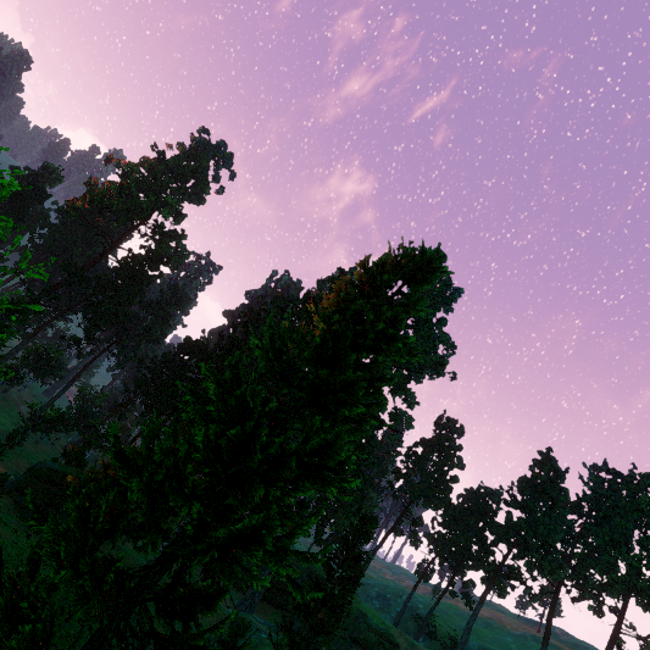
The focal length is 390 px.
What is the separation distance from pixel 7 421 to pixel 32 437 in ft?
11.2

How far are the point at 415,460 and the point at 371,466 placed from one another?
8.28 m

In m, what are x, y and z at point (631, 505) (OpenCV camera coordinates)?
(40.91, 24.24, 54.50)

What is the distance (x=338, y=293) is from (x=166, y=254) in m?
59.9

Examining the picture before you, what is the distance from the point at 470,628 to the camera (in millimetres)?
47318

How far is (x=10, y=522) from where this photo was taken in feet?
87.7

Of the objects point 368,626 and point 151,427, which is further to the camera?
point 368,626

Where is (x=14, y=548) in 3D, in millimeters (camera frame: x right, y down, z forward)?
(-20540, 14691, 24480)

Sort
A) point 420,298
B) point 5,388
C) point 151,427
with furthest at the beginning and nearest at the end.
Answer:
1. point 5,388
2. point 420,298
3. point 151,427

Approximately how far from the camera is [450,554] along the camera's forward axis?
57064 mm

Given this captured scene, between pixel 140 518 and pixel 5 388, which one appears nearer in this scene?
pixel 140 518

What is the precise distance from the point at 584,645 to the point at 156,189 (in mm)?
118743

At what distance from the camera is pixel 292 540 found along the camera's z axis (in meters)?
10.8

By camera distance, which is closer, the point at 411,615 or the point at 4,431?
the point at 4,431

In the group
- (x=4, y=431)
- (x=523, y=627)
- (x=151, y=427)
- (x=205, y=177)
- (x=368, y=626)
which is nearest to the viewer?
(x=151, y=427)

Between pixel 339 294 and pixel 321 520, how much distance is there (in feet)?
159

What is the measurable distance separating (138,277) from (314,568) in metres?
50.0

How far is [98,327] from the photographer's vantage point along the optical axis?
55.2 meters

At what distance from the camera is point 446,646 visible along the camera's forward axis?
184 feet

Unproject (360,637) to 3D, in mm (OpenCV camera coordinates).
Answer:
(3846, 35107, 43815)

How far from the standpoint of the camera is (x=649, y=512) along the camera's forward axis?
51923 millimetres

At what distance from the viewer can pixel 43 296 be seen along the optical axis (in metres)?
53.9

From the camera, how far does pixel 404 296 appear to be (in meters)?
17.0
